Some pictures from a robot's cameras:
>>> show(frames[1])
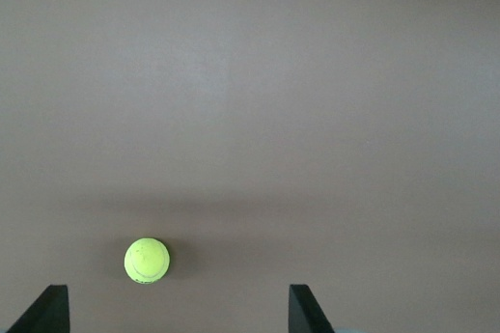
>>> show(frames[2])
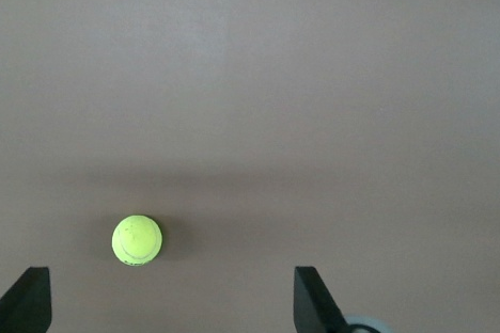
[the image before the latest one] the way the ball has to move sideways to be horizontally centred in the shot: right.
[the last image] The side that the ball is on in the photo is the left.
